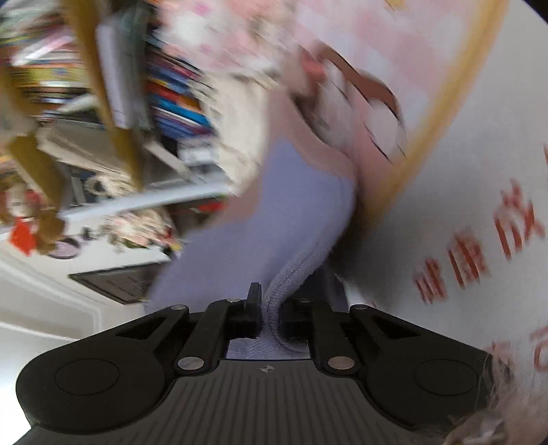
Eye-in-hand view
### Point (399, 42) is it farther from camera than point (85, 272)?
(A) Yes (B) No
B

### Point (370, 207) is it farther from camera than point (71, 141)?
(A) No (B) Yes
A

### Point (125, 156) is it farther from camera than point (227, 367)?
(A) Yes (B) No
A

### how far point (399, 42) from point (85, 272)
(A) 2223 mm (B) 3610 mm (C) 1369 mm
A

### What is the true 3D distance from point (370, 207) to point (227, 367)?
(A) 89 mm (B) 667 mm (C) 341 mm (D) 174 mm
D

### Point (429, 146) — depth?
(A) 519 mm (B) 248 mm (C) 119 mm (D) 1084 mm
C

